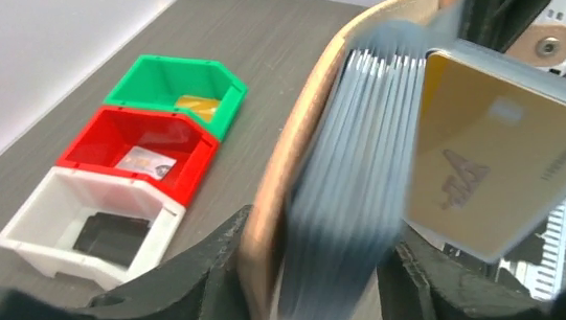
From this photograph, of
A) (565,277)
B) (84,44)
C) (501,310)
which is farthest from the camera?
(84,44)

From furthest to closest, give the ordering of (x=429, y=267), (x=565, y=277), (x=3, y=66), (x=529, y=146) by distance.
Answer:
1. (x=3, y=66)
2. (x=565, y=277)
3. (x=529, y=146)
4. (x=429, y=267)

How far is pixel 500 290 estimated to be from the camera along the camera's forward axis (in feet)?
0.252

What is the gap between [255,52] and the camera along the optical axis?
86.5 centimetres

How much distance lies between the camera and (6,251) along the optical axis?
64.4 centimetres

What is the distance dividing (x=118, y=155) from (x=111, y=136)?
3.4 cm

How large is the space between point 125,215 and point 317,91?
1.952 feet

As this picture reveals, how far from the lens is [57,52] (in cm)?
83.9

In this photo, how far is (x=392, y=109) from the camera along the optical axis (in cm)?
10.7

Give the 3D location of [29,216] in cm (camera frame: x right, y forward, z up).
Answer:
(-31.4, 59.2, -7.1)

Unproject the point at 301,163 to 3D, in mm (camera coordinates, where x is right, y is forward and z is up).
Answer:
(4, 101, -1)

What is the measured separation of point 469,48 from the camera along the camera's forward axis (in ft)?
0.394

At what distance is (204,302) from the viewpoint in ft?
0.263

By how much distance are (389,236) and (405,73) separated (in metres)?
0.044

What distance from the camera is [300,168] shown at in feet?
0.328

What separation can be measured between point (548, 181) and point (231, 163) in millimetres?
585

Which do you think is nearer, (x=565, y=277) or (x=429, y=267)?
(x=429, y=267)

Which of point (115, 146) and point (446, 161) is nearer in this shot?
point (446, 161)

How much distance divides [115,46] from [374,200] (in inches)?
37.25

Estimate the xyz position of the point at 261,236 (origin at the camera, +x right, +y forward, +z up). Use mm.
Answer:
(-4, 97, -16)

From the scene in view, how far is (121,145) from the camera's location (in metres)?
0.730

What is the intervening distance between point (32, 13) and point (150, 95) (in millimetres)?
237
